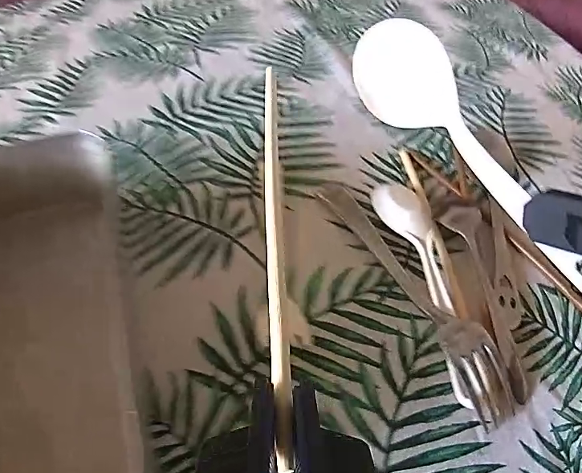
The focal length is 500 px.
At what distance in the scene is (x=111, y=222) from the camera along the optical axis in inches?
10.82

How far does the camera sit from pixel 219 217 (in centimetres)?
28.6

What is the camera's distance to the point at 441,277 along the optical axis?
0.856 ft

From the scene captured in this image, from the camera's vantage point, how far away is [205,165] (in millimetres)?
317

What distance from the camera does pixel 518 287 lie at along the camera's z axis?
0.870ft

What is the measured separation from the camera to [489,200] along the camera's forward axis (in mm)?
306

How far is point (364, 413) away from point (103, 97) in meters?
0.311

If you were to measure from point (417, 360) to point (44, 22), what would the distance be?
0.531m

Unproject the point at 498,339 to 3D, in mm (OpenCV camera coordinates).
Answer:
(107, 51, 234)

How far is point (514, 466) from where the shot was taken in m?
0.193

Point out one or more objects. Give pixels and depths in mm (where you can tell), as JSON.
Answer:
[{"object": "grey tray", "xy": [117, 305], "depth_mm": 240}, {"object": "small white spoon", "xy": [402, 212], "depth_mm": 273}, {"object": "pale chopstick", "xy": [276, 240]}]

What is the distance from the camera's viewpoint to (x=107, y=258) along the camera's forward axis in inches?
10.19

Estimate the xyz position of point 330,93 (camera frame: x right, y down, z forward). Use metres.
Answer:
(0.032, -0.115, 0.384)

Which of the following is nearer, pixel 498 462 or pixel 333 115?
pixel 498 462

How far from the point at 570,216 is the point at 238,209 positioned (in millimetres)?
191

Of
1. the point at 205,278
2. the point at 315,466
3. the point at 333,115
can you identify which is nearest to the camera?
the point at 315,466

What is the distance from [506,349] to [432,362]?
4.1 centimetres

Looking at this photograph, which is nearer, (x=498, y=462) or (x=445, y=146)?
(x=498, y=462)
